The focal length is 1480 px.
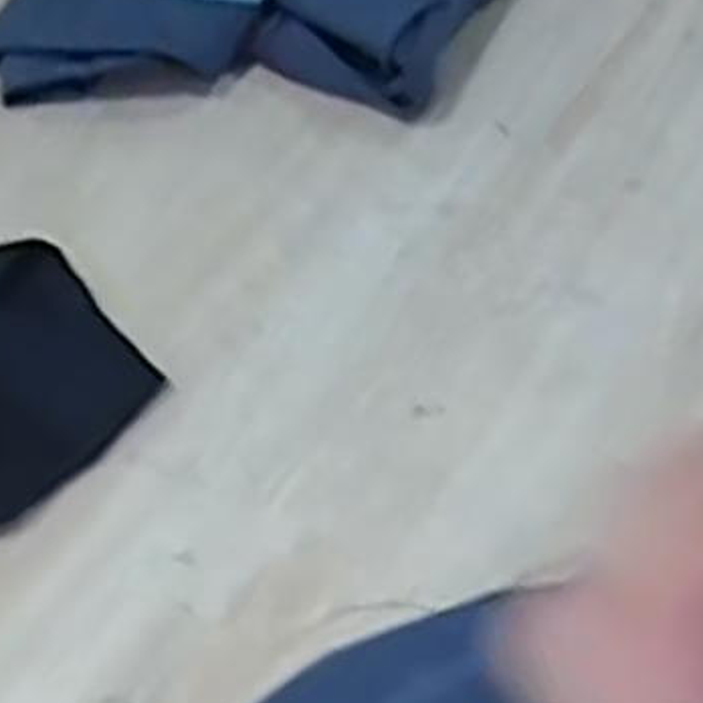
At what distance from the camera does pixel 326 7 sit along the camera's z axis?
0.704m

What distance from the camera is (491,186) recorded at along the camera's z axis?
2.175 ft

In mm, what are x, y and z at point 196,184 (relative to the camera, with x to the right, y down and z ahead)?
(-70, -76, 674)

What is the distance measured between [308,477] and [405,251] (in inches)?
4.80

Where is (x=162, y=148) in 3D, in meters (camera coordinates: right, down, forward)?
(-0.087, -0.094, 0.687)

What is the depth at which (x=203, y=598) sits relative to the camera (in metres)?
0.549

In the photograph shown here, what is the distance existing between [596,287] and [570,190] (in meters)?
0.056

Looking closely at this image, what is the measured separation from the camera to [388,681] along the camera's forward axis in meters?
0.473

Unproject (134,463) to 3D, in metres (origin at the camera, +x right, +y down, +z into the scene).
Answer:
(-0.085, 0.044, 0.584)

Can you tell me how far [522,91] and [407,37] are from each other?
0.062 m

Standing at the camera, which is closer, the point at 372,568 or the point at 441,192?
the point at 372,568

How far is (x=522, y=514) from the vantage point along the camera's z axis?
0.561 metres

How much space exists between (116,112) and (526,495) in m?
0.282

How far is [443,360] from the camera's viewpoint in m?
0.606

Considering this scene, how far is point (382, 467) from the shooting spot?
57.9 cm

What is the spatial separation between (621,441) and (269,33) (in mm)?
284

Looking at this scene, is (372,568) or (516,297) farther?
(516,297)

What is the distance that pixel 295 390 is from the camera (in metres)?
0.604

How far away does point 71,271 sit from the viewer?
64.7 centimetres

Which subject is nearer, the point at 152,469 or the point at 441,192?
the point at 152,469

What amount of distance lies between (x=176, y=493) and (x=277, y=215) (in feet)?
0.489
